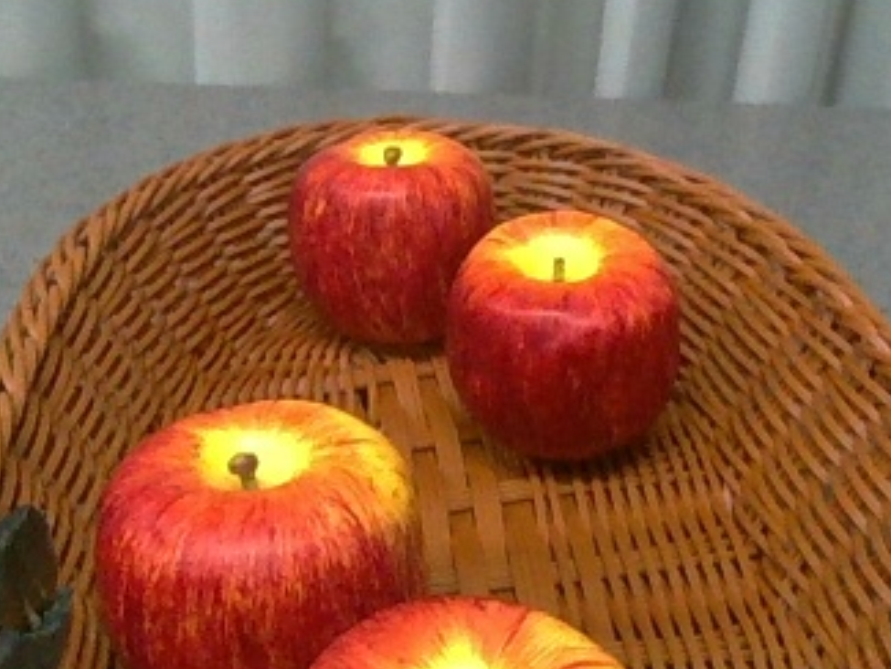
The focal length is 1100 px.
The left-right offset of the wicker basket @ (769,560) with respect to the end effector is 9.3 centimetres right.
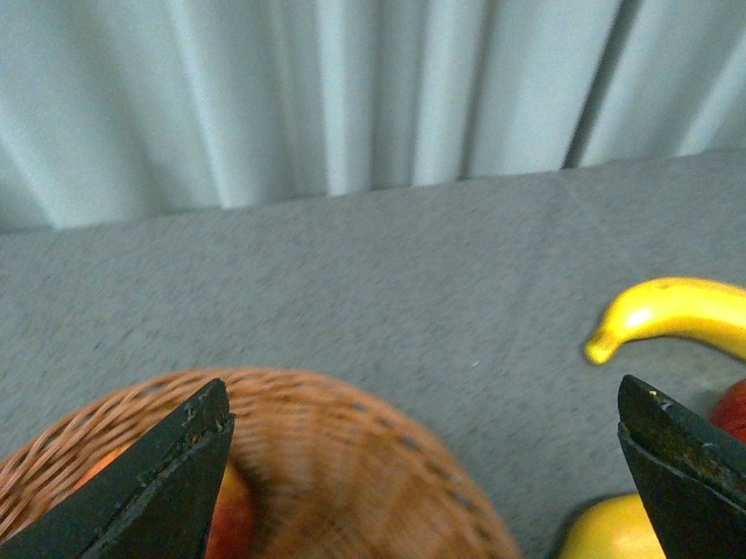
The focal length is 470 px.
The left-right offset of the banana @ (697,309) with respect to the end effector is 21.1 centimetres right.
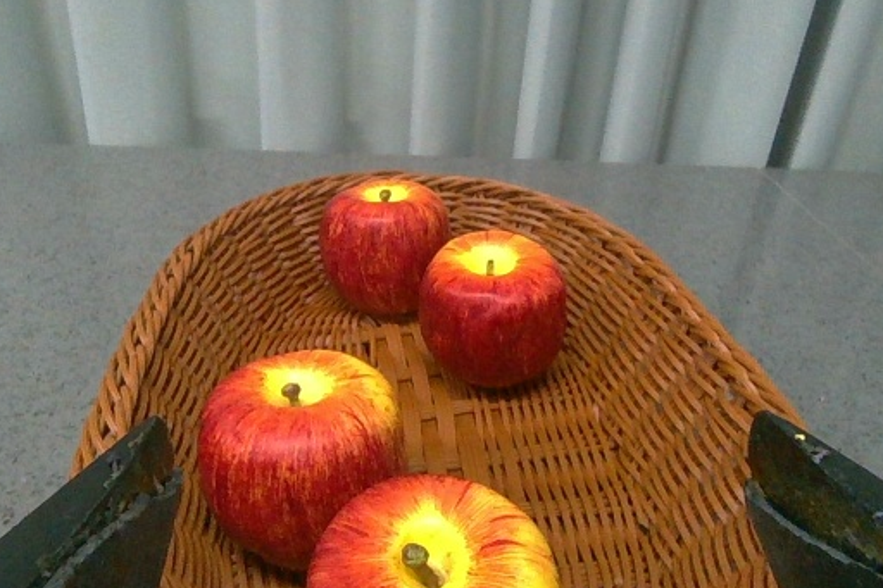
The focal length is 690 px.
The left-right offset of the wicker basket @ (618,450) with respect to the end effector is 9.1 centimetres right.
